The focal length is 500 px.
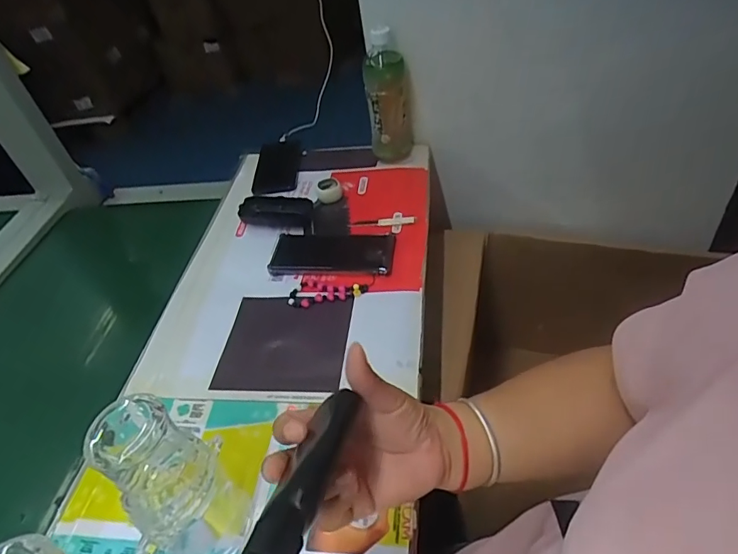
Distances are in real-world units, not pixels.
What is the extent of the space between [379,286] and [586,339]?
55.9 cm

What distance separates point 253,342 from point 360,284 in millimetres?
150

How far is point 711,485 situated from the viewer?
9.21 inches

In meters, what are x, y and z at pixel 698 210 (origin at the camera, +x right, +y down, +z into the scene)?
(0.696, -0.140, 1.056)

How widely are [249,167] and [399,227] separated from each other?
13.68 inches

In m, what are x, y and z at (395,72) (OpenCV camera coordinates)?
(0.039, -0.298, 0.729)

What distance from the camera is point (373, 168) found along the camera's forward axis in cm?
82.6

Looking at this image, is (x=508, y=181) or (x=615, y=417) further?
(x=508, y=181)

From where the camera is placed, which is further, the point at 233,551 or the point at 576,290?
the point at 576,290

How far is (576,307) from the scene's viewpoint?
37.03 inches

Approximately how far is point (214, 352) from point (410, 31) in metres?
0.486

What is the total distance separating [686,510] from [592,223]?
903 millimetres

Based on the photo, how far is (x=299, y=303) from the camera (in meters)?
0.624

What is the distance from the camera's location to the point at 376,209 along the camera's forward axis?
75.3 centimetres

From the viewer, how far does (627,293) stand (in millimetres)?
903

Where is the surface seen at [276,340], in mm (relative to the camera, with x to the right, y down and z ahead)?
(-112, 77, 604)

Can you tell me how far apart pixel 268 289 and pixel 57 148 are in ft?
1.765

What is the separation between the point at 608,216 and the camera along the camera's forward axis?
104.2 centimetres

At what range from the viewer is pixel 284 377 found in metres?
0.561

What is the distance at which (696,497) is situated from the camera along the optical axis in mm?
238

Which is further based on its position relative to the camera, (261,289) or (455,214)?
(455,214)

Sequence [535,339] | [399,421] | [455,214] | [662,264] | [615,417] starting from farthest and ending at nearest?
[455,214]
[535,339]
[662,264]
[615,417]
[399,421]

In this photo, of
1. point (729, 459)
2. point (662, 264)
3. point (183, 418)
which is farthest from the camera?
point (662, 264)
